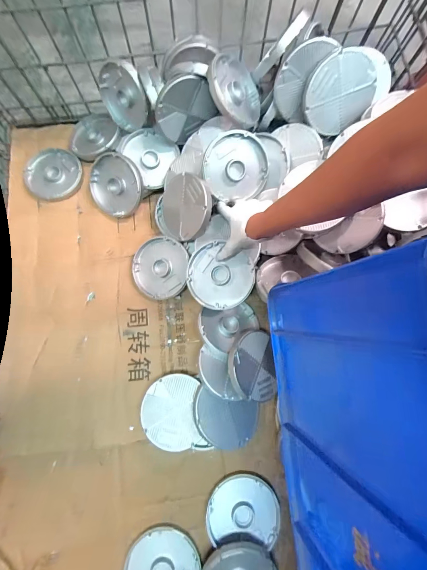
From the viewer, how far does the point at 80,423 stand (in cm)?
56.3

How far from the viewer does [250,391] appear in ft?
1.71

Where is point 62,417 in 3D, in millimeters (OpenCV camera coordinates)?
(-313, 275, 565)

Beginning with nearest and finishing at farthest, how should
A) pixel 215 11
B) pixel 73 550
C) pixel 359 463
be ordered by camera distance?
pixel 359 463 → pixel 73 550 → pixel 215 11

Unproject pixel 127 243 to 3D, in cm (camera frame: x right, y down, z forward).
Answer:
(-21.0, -10.0, 66.2)

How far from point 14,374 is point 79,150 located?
55.8 cm

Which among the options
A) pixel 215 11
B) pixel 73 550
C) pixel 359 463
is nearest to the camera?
pixel 359 463

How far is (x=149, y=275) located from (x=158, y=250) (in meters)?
0.06

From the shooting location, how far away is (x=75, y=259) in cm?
65.5

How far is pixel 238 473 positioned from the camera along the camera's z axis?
0.55 m

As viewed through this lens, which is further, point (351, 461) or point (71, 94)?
point (71, 94)

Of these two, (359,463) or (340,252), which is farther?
(340,252)

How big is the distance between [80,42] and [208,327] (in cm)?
63.9

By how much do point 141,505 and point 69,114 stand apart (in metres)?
0.94

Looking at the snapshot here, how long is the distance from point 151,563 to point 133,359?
1.219 ft

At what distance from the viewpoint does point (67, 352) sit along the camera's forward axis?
603 mm

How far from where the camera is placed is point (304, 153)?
1.931ft

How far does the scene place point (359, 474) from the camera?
238 millimetres

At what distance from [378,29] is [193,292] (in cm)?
75.3

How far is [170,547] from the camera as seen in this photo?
517mm

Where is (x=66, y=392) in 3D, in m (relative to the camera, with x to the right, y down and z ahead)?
(-0.313, 0.228, 0.580)

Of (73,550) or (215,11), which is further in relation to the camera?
(215,11)

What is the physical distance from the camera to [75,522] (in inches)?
21.03
